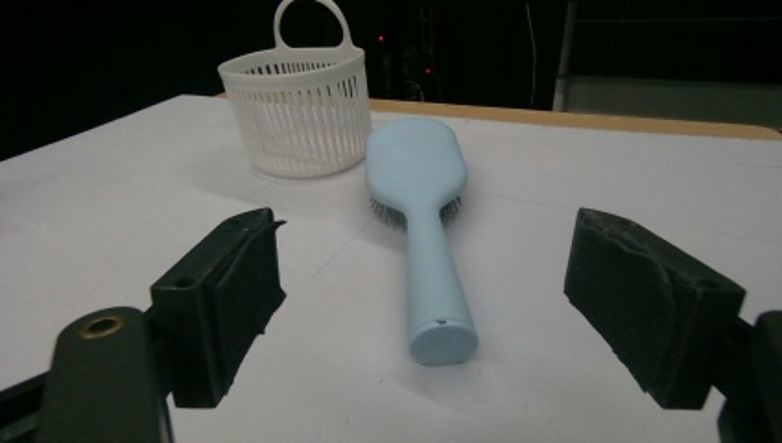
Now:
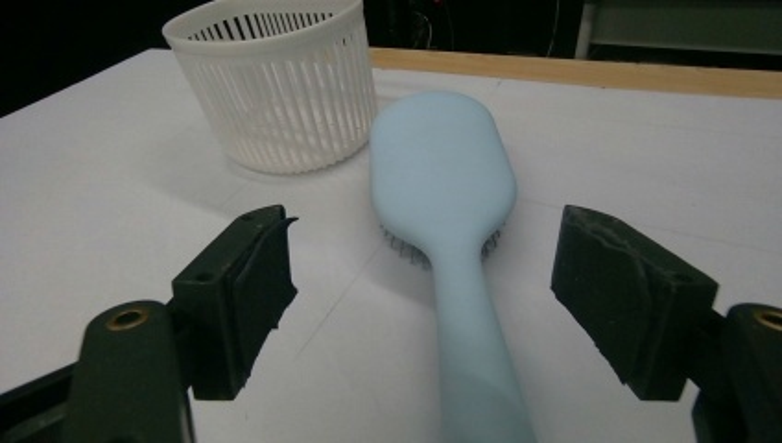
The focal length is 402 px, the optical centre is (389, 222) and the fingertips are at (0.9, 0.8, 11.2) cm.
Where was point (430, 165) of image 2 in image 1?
[408, 158]
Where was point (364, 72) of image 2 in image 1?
[363, 105]
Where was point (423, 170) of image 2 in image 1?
[402, 162]
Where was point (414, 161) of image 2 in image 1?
[396, 157]
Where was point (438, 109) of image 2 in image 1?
[415, 127]
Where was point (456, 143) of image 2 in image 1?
[426, 146]
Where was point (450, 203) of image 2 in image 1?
[420, 180]
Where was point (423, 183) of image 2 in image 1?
[402, 169]
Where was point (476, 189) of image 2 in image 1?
[439, 172]
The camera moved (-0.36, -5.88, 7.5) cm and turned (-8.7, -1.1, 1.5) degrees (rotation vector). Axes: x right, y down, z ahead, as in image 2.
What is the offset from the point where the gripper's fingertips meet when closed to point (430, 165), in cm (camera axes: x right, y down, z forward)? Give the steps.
Match in image 1: (408, 158)
Lens distortion: small
With the camera's turn undone = (408, 158) rotated by (8.7, 1.1, -1.5) degrees = (414, 93)
Parallax in y = 93 − 165 = -72 px
Pixels from centre = 93 − 222 = -129 px
Depth = (focal length × move down − pixels from centre × move ahead) ÷ parallax = (402 × (-5.88) − (-129) × 7.5) ÷ (-72) = (-2363.76 − (-967.5)) ÷ (-72) = -1396.26 ÷ (-72) = 19.4 cm
Right of the camera = (x − centre x) × depth ÷ focal length = (430 − 389) × 19.4 ÷ 402 = 2.0 cm
Down from the camera = (y − centre y) × depth ÷ focal length = (165 − 222) × 19.4 ÷ 402 = -2.8 cm
From the fingertips = (right, down, depth) − fingertips = (2.0, -2.8, 19.4) − (0.9, 0.8, 11.2) = (1.1, -3.6, 8.2) cm
Between the fingers? no
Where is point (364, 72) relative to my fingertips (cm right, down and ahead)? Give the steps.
Match in image 1: (363, 105)
Lens distortion: small
With the camera's turn undone = (363, 105) rotated by (8.7, 1.1, -1.5) degrees = (365, 36)
Parallax in y = 36 − 72 = -36 px
Pixels from centre = 36 − 222 = -186 px
Depth = (focal length × move down − pixels from centre × move ahead) ÷ parallax = (402 × (-5.88) − (-186) × 7.5) ÷ (-36) = (-2363.76 − (-1395)) ÷ (-36) = -968.76 ÷ (-36) = 26.9 cm
Right of the camera = (x − centre x) × depth ÷ focal length = (364 − 389) × 26.9 ÷ 402 = -1.7 cm
Down from the camera = (y − centre y) × depth ÷ focal length = (72 − 222) × 26.9 ÷ 402 = -10.0 cm
From the fingertips = (right, down, depth) − fingertips = (-1.7, -10.0, 26.9) − (0.9, 0.8, 11.2) = (-2.6, -10.8, 15.7) cm
Between the fingers? no
